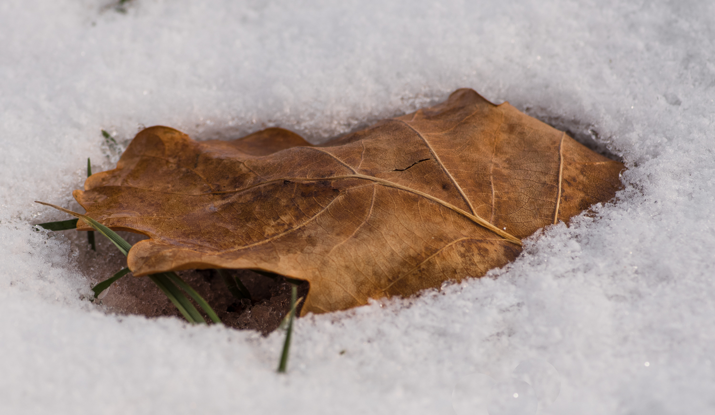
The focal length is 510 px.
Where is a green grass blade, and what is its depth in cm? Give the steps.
Position in the image: (154, 278)
Edge pixels: (35, 201), (220, 320)
Apparent size = √((220 - 35)² + (320 - 201)²) = 220 px
Actual size ≈ 4.3 cm
Distance = focal length × actual size / apparent size = 510 × 4.3 / 220 = 10.0 cm
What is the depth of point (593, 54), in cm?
14.2
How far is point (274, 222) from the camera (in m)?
0.107
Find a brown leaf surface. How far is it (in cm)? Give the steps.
Position in the image: (352, 201)
Edge pixels: (91, 213), (618, 184)
Apparent size = √((618 - 91)² + (213 - 184)²) = 528 px
Actual size ≈ 11.5 cm
Distance = focal length × actual size / apparent size = 510 × 11.5 / 528 = 11.1 cm
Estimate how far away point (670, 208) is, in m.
0.107
